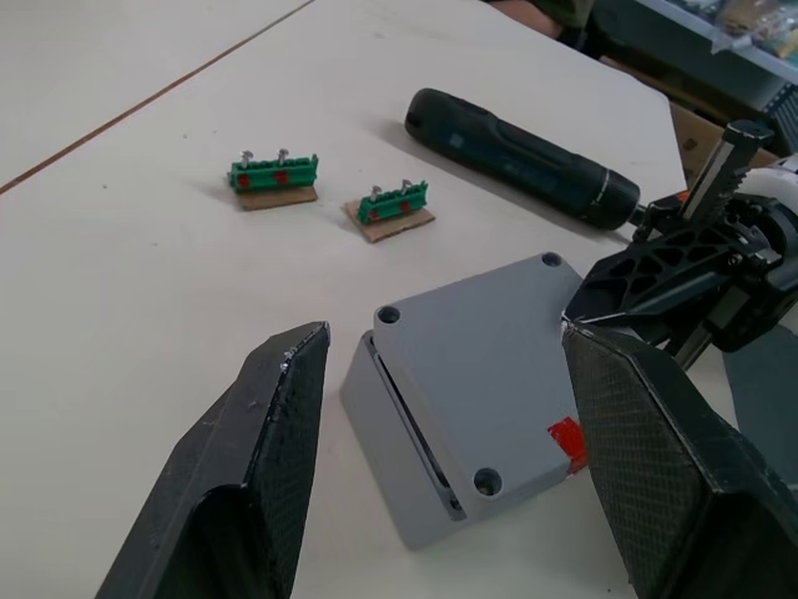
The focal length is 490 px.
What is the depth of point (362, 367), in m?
0.182
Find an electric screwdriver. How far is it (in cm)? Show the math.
Location: (447, 124)
Edges: (513, 185), (536, 136)
Apparent span = √((536 - 513)² + (185 - 136)²) = 54 px
Actual span ≈ 3.6 cm
Distance = focal length · actual span / apparent span = 490 · 3.6 / 54 = 32.7 cm
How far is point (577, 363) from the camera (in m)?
0.092
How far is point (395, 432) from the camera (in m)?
0.169
